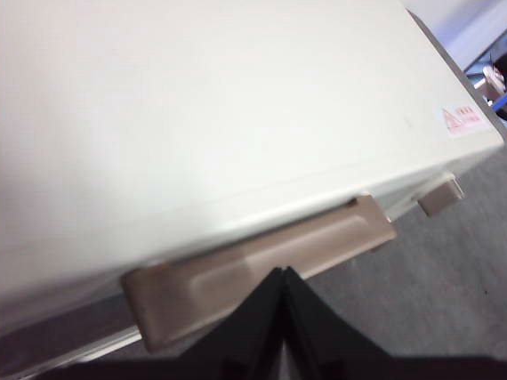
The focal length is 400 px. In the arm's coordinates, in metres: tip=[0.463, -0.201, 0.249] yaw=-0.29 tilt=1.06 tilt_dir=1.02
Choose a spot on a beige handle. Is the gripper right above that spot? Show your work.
Beige handle: pixel (259, 270)
Where the gripper would land: (254, 323)
Gap right in the image ~ 0.005 m
Gap up in the image ~ 0.028 m
Image right, in the arm's axes = (cos(yaw), sin(yaw)) = (cos(-0.29), sin(-0.29)) = (0.958, -0.286)
Image up, in the arm's axes = (-sin(yaw), cos(yaw)) = (0.286, 0.958)
Move = gap right * image right + gap up * image up = 0.005 * (0.958, -0.286) + 0.028 * (0.286, 0.958) = (0.013, 0.025) m
Target = tip + move = (0.463, -0.201) + (0.013, 0.025) = (0.476, -0.176) m
Length of the move = sqrt(0.013**2 + 0.025**2) = 0.028 m
Lined up (within 0.02 m)? 0.028 >= 0.02, so no
